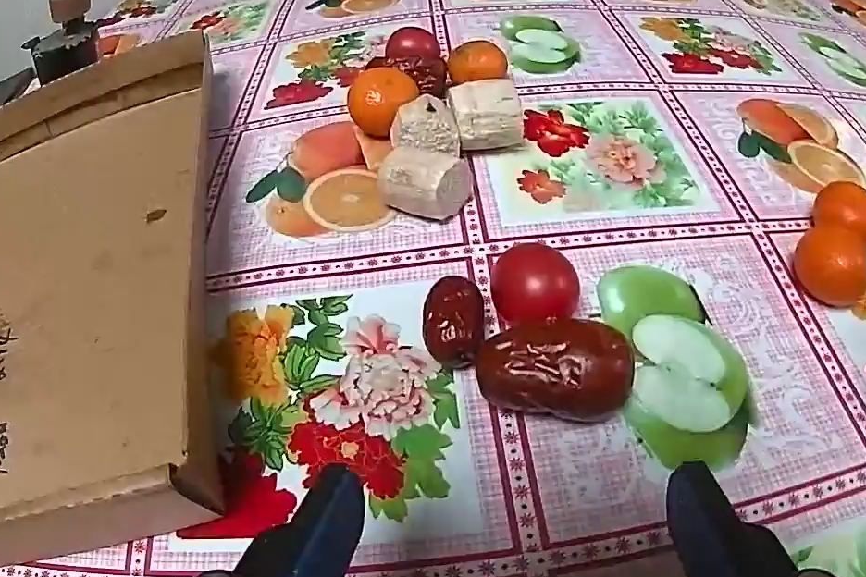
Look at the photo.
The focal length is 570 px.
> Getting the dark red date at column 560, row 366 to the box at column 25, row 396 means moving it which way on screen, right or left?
left
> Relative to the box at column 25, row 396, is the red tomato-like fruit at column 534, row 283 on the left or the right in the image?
right
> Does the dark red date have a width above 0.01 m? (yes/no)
Yes.
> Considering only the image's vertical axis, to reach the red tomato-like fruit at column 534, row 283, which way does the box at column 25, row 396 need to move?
up
